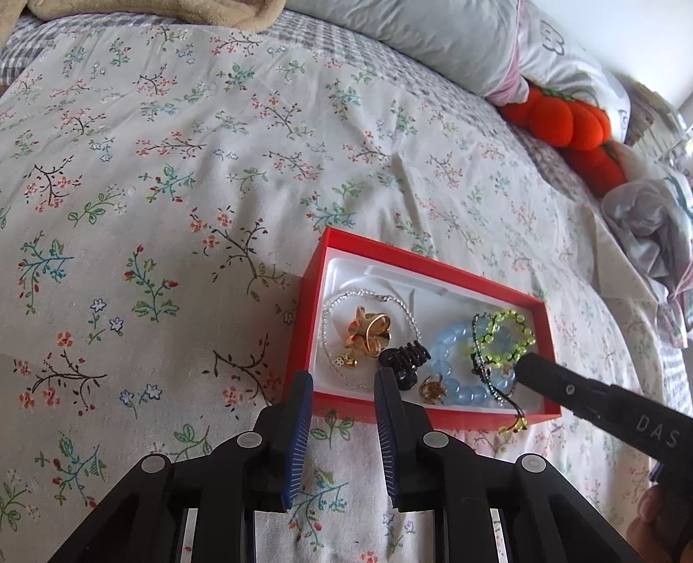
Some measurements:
The distance between the camera and the red jewelry box at <318, 277> comes out to 159 millimeters.
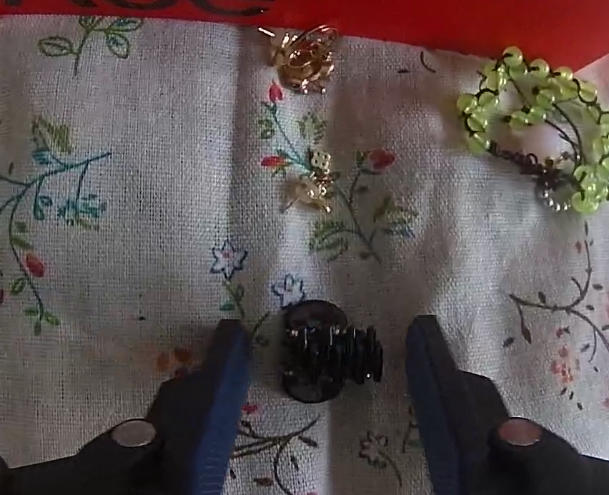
The distance between the camera and the tiny gold charm at <313, 184> comes out to 133 millimeters.
